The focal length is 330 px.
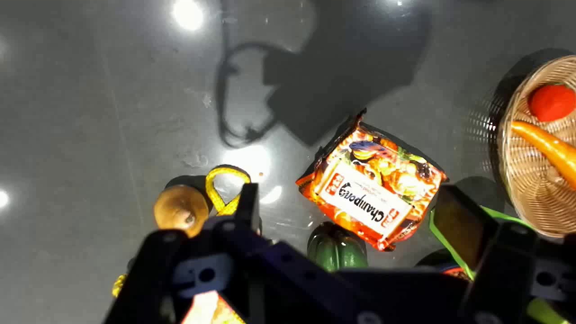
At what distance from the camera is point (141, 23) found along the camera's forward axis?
0.408 m

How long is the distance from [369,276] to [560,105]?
0.451m

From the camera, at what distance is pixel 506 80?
44.2cm

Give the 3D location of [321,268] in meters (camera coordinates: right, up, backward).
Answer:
(0.009, -0.028, -0.088)

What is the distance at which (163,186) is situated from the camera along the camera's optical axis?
44.6 centimetres

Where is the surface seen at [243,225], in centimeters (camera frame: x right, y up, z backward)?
(-1.6, -2.2, -11.7)

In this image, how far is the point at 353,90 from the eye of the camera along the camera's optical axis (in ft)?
1.428

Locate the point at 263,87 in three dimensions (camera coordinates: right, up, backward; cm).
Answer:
(-3.3, 9.8, -42.9)

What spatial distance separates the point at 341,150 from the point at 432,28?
0.654ft

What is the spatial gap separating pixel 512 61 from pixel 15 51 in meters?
0.635

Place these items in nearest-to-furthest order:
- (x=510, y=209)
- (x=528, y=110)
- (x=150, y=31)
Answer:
(x=150, y=31), (x=528, y=110), (x=510, y=209)

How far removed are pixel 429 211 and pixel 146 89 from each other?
417 mm

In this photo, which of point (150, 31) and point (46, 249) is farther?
point (46, 249)

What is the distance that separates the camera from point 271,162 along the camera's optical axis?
1.467ft

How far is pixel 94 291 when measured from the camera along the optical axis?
469 millimetres

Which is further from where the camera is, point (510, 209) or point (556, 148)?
point (510, 209)

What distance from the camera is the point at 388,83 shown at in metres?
0.436

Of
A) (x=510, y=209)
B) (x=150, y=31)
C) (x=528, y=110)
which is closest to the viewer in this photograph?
(x=150, y=31)

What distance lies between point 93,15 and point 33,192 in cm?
24.4

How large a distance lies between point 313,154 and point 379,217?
11.8 cm

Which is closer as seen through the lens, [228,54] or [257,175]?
[228,54]

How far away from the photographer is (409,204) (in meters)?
0.416

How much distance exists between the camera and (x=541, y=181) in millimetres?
455
